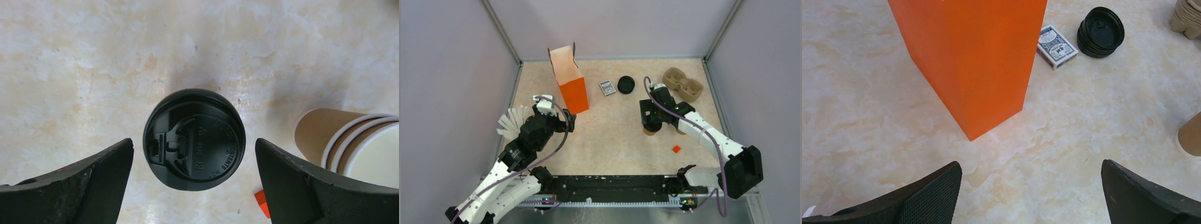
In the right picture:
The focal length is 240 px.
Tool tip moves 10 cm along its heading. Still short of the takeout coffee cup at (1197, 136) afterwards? Yes
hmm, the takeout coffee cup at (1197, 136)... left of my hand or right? With respect to the fingers, the takeout coffee cup at (1197, 136) is located on the right.
